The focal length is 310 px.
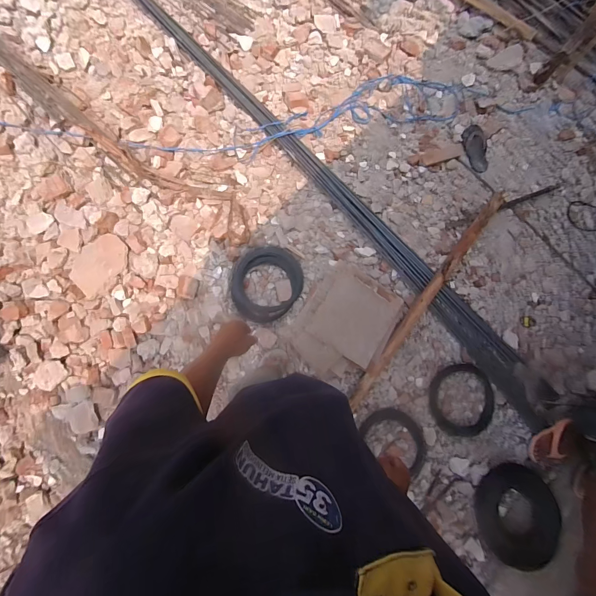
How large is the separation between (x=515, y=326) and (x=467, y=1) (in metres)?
1.652

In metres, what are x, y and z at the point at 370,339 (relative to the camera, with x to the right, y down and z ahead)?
(0.303, 0.175, 1.309)

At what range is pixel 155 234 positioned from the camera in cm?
147.8

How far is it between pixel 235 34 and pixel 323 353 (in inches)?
65.78

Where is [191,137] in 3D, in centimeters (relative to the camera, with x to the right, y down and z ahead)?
(-52.5, -79.1, 153.6)

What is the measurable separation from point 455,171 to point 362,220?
554mm

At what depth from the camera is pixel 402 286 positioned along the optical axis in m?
1.417

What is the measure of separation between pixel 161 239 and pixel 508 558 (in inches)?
78.36

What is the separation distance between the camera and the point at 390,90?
1572 millimetres

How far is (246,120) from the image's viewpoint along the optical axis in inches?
60.58

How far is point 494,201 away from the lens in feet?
4.680

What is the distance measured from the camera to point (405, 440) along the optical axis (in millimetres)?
1308

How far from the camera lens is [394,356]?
4.567 feet

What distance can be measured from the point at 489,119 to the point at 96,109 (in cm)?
194.6

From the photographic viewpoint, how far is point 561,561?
47.80 inches

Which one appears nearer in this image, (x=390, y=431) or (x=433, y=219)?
(x=390, y=431)

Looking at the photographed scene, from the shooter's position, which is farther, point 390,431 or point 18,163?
point 18,163

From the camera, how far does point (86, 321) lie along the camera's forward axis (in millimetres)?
1365

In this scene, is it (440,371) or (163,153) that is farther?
(163,153)

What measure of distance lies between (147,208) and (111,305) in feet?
1.588

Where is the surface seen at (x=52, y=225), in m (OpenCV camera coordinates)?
(-1.128, -0.331, 1.439)
